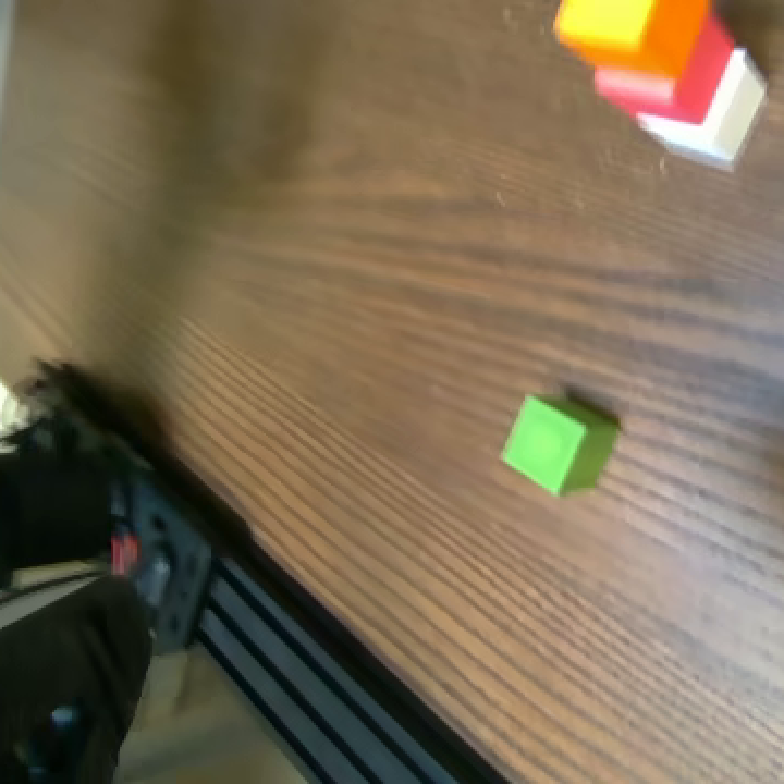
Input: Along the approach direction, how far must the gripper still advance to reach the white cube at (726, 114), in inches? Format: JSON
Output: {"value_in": 6.1}
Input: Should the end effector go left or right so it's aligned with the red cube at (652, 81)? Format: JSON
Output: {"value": "right"}
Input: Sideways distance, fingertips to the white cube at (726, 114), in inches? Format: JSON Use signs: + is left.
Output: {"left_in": -2.7}
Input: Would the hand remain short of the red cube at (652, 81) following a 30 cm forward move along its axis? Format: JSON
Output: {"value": false}
